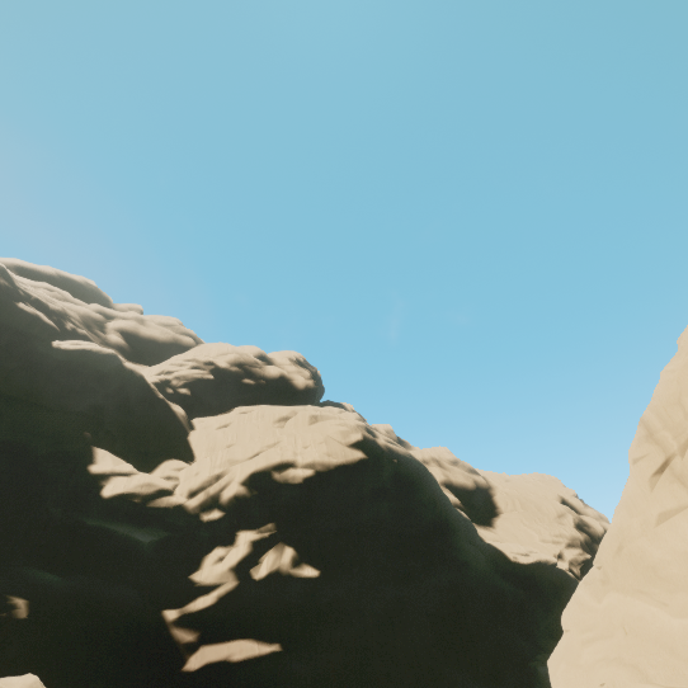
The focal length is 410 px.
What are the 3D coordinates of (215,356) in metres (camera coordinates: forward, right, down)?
(69.07, -22.30, 2.30)

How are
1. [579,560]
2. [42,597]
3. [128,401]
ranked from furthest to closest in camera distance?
[579,560] > [128,401] > [42,597]

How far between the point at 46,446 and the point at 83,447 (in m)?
3.16

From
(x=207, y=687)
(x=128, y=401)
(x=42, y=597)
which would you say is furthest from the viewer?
(x=128, y=401)

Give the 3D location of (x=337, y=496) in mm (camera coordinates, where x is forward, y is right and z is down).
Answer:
(42660, -835, 16355)

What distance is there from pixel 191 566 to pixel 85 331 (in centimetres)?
4724

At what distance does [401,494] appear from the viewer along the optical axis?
48.5m

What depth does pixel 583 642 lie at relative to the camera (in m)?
16.1

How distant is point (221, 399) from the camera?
205 ft

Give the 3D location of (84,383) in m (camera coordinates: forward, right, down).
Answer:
(49.85, -32.71, 5.18)

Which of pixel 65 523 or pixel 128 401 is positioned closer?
pixel 65 523

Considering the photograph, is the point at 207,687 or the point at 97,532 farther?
the point at 97,532

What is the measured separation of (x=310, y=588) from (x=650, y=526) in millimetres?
28123

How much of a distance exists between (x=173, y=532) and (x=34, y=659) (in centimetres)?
1383

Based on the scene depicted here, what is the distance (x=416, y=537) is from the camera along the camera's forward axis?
153 feet

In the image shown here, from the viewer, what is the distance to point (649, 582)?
15.8 meters

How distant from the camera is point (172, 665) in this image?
27606 millimetres

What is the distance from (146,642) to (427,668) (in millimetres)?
24967

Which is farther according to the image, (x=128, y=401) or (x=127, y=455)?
(x=128, y=401)

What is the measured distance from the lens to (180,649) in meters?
28.8

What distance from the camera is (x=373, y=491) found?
151 feet

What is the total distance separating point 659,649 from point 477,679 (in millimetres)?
34582

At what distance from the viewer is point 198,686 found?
91.4 ft
